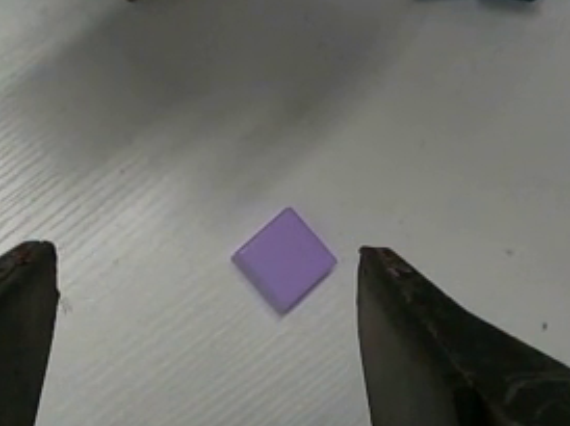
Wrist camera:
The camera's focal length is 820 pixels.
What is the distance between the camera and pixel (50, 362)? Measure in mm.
312
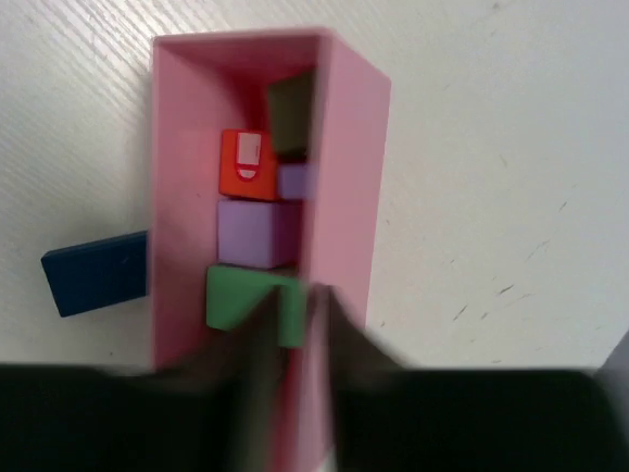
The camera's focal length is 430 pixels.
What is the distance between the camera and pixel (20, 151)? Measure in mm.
185
